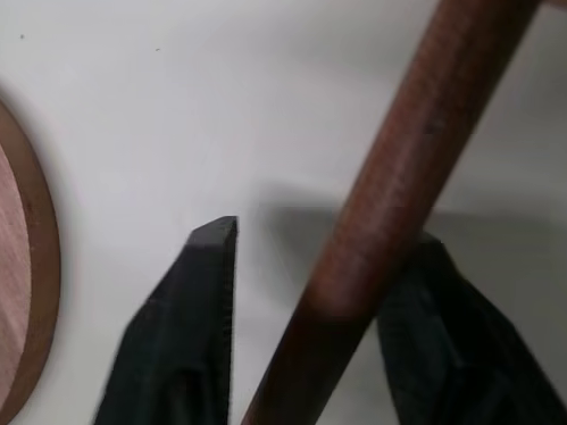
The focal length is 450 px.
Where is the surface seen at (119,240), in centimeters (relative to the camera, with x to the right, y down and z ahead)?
(-5.1, 0.9, 13.8)

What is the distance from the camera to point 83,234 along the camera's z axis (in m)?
0.141

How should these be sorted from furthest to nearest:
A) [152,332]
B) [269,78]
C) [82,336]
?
[82,336] → [269,78] → [152,332]

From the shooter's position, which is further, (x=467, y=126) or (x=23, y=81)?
(x=23, y=81)

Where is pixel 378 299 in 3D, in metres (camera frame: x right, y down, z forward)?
(0.015, 0.014, 0.073)

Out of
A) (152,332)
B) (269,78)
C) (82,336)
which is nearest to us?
(152,332)

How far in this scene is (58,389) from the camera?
15.1cm

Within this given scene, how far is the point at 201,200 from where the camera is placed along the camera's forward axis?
0.127 metres

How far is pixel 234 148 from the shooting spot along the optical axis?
0.400 feet

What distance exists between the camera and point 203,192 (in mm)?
126

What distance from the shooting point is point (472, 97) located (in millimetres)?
63

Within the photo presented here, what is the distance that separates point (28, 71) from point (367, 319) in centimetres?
13.4

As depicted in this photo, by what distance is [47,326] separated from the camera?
0.145 metres

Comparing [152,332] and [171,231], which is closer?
[152,332]

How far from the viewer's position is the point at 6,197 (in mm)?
136

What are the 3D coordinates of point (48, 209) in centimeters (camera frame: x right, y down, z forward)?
(-7.6, -0.1, 13.9)

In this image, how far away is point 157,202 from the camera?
0.132 meters

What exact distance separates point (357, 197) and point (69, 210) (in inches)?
4.24

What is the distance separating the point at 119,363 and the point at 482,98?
63 millimetres

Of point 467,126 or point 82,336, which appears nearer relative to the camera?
point 467,126

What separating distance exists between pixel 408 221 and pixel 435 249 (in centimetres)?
1.2

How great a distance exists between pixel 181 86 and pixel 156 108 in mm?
10
